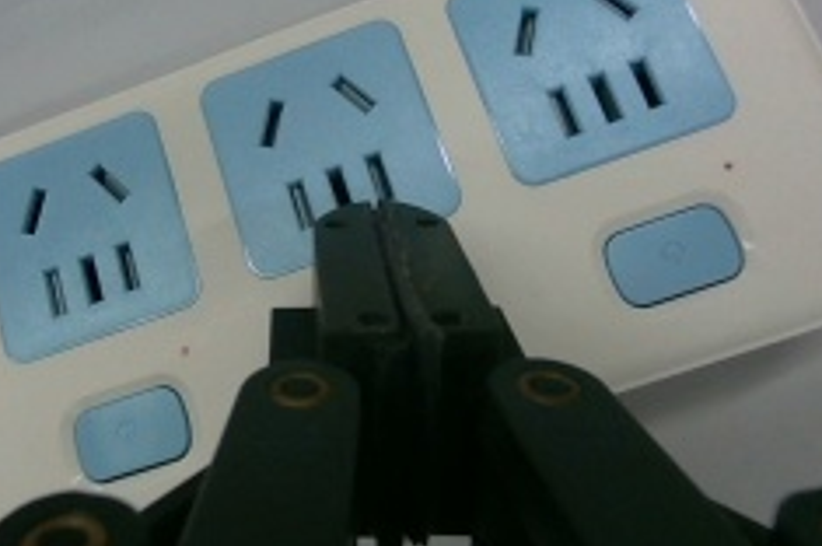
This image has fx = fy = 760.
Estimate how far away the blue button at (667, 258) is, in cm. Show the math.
True size: about 1.8 cm
Edge pixels: (614, 276), (737, 235)
Size in the image = sqrt((737 - 614)^2 + (276 - 235)^2) = 130 px
Depth = focal length * true size / size in the image = 760 * 1.8 / 130 = 10.5 cm
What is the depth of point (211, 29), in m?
0.161
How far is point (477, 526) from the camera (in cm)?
7.7
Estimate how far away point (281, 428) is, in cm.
6.5
